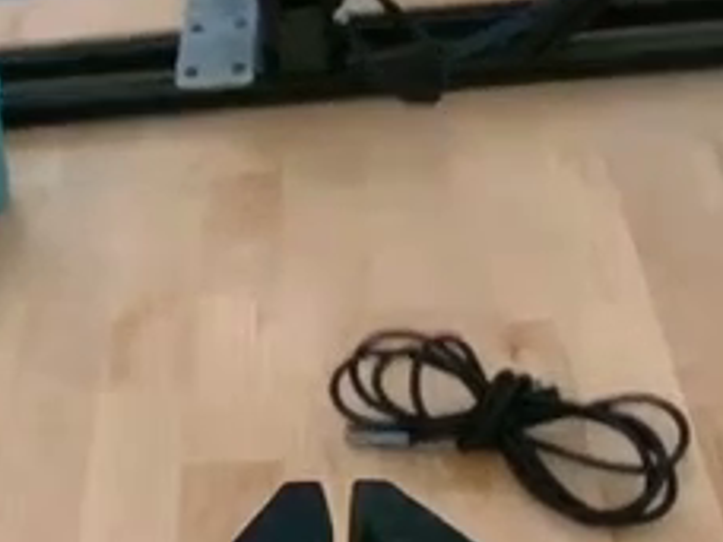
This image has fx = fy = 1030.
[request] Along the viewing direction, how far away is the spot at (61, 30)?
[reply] I'd say 74.8 cm.
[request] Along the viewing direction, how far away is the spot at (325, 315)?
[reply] I'd say 54.0 cm.
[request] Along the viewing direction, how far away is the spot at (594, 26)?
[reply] I'd say 69.4 cm.
